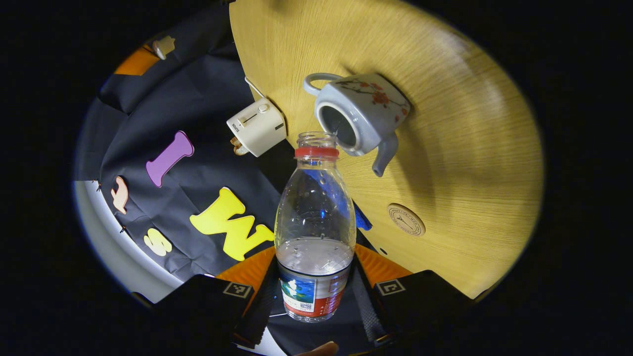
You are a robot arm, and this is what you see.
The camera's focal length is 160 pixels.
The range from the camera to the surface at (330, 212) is 9.6cm.
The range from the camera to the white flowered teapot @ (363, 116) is 10.6cm.
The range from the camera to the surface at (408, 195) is 25.5cm.
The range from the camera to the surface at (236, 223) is 58.8cm.
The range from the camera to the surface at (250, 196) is 59.7cm.
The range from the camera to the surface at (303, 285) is 8.9cm.
